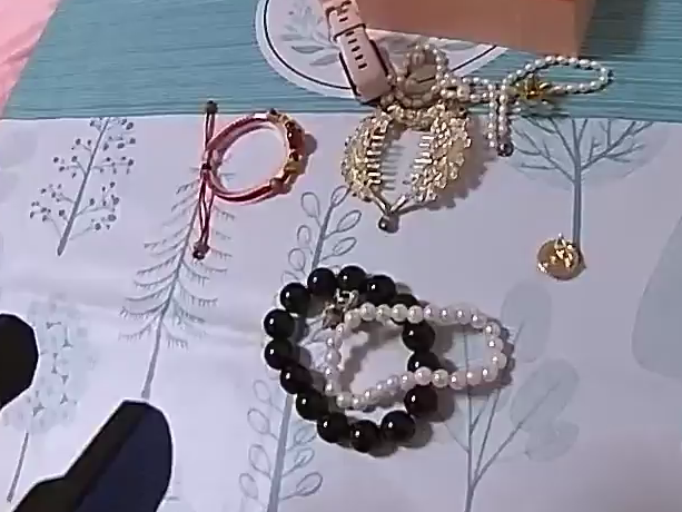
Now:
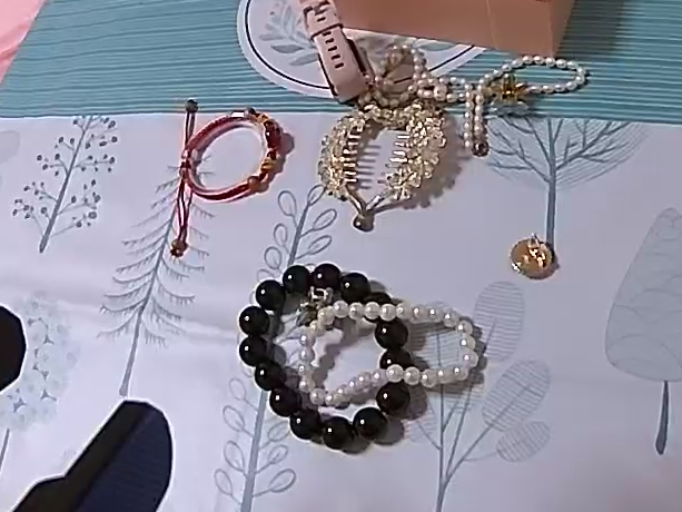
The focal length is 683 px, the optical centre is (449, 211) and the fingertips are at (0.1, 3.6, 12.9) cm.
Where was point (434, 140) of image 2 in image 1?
[458, 141]
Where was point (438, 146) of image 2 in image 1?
[463, 147]
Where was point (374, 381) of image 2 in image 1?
[402, 384]
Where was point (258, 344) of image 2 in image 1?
[283, 347]
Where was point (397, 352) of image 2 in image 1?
[425, 354]
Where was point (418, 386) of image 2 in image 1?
[446, 388]
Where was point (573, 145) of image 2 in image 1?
[597, 145]
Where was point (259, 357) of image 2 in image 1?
[285, 360]
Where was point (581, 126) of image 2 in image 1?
[605, 126]
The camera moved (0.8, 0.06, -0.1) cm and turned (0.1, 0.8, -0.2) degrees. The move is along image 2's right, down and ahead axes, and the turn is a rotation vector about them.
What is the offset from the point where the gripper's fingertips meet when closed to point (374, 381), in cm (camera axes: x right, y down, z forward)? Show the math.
In image 1: (402, 384)
Lens distortion: small
With the camera's turn undone = (402, 384) rotated by (-0.1, -0.8, 0.2) degrees = (392, 385)
Shift in x = 392 − 374 = 18 px
Pixels from centre = 392 − 449 = -57 px
Depth = (focal length × move right − pixels from centre × move ahead) ÷ shift = (683 × 0.8 − (-57) × (-0.1)) ÷ 18 = (546.4 − 5.7) ÷ 18 = 540.7 ÷ 18 = 30.0 cm
Right of the camera ≈ -3.4 cm
Down from the camera ≈ 7.6 cm
Offset = (right, down, depth) − fingertips = (-3.4, 7.6, 30.0) − (0.1, 3.6, 12.9) = (-3.5, 4.0, 17.1) cm
Between the fingers? no
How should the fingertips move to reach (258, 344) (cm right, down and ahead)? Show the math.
In image 1: (283, 347)
Lens distortion: too large to triangulate
Estimated depth ≈ 31.6 cm
Right of the camera ≈ -9.2 cm
Down from the camera ≈ 6.4 cm
Offset = (right, down, depth) − fingertips = (-9.2, 6.4, 31.6) − (0.1, 3.6, 12.9) = (-9.3, 2.8, 18.7) cm
Between the fingers? no
